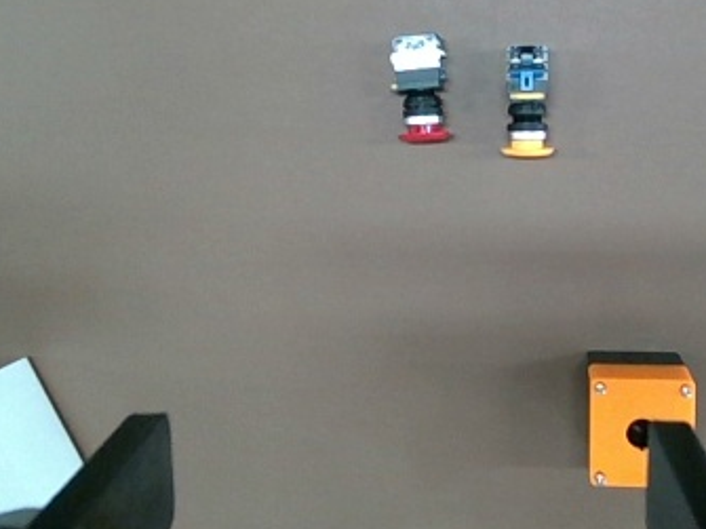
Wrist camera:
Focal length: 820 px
Q1. side-to-side offset of the orange box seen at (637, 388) from fingertips
(in cm)
A1. Right 13 centimeters.

Q2. Along the approach vector, what's the offset from the TCP to the orange box? (in cm)
A2. 38 centimeters.

